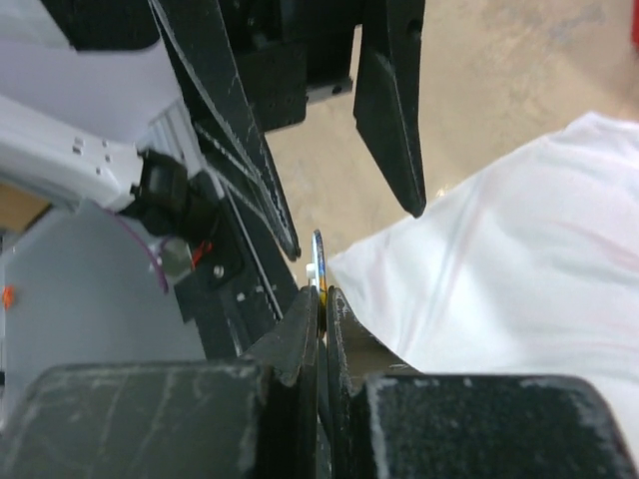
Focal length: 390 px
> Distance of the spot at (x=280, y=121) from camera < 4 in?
No.
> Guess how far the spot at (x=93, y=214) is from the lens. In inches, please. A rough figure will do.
28 in.
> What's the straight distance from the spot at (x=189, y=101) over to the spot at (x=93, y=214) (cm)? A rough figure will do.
65 cm.
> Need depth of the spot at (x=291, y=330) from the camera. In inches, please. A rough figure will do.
4 in.
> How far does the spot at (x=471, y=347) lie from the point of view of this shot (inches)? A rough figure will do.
15 in.
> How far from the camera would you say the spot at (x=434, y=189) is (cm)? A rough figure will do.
45 cm.
